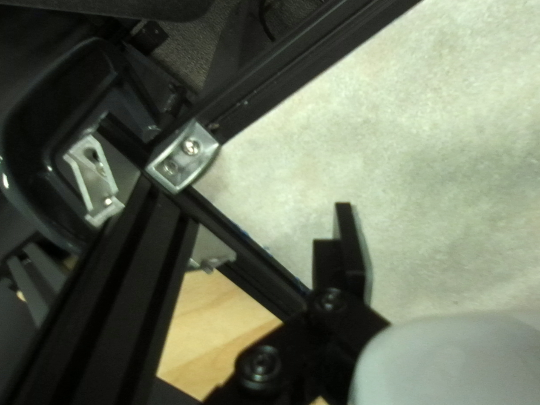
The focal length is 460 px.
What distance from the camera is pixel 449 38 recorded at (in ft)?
0.640

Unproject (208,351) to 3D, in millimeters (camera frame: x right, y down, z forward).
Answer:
(-45, 111, 342)

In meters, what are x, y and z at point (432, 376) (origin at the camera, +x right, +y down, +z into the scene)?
(0.025, 0.027, 0.070)

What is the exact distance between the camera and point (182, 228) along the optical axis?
22.7 centimetres

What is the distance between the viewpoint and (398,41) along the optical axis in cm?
19.7

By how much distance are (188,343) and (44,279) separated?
12.2 centimetres

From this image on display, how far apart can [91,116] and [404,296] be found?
230mm

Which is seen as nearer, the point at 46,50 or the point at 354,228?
the point at 354,228

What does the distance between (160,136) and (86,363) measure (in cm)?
11.5

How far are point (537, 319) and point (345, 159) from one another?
0.163 m

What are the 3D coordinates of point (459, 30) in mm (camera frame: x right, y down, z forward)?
(82, -74, 193)

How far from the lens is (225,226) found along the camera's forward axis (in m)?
0.256

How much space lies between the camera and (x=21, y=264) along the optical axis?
0.266 meters

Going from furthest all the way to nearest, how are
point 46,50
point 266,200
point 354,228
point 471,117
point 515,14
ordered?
point 46,50
point 266,200
point 471,117
point 515,14
point 354,228

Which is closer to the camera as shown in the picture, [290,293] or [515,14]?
[515,14]

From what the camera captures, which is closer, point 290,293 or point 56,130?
point 56,130

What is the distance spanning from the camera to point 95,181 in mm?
211

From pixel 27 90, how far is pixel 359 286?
0.215m

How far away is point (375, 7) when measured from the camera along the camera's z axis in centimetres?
18.9

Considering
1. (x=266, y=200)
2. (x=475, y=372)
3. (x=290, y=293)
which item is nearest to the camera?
(x=475, y=372)

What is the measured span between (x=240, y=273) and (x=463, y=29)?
0.168 m

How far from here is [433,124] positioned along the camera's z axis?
22.1cm

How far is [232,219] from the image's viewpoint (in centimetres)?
26.2
